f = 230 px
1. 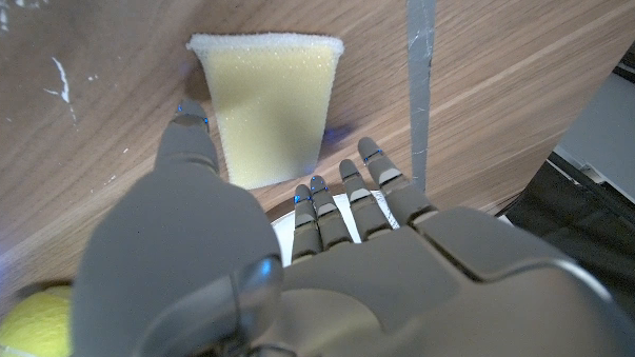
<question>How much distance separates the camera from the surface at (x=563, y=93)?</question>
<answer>Estimated at 11.1 in.</answer>
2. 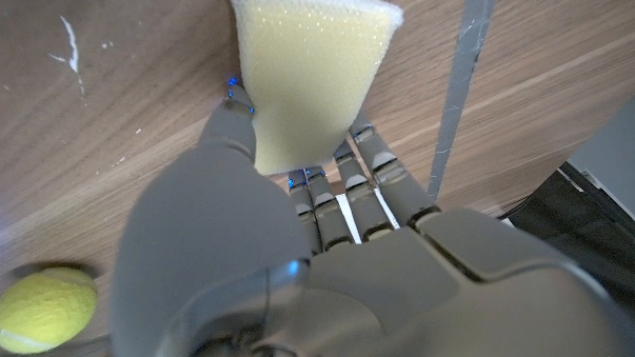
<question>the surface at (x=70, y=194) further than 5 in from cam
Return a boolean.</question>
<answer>True</answer>
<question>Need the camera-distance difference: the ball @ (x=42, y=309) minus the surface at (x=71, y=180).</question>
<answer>1.4 in behind.</answer>
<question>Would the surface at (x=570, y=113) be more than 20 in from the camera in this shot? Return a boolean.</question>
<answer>False</answer>
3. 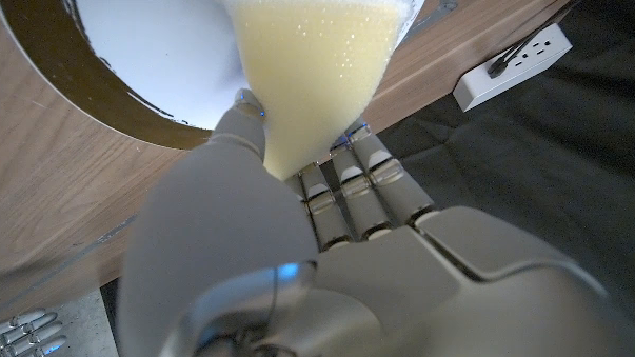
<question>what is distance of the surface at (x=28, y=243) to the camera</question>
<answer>I'd say 11.6 in.</answer>
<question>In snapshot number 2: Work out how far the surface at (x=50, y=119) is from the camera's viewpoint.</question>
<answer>About 4.7 in from the camera.</answer>
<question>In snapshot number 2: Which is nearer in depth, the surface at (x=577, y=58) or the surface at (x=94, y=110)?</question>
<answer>It's the surface at (x=94, y=110).</answer>
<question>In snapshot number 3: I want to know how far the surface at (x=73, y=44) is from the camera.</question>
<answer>Its depth is about 4.7 in.</answer>
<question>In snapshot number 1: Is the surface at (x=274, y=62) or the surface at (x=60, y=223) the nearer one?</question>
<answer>The surface at (x=274, y=62) is nearer the lens.</answer>
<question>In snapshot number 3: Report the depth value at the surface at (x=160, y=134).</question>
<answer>The depth is 8.0 in.</answer>
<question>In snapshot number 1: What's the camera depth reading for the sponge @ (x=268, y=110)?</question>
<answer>Around 6.1 in.</answer>
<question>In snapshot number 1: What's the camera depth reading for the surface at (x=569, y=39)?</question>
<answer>Looks like 8.8 in.</answer>
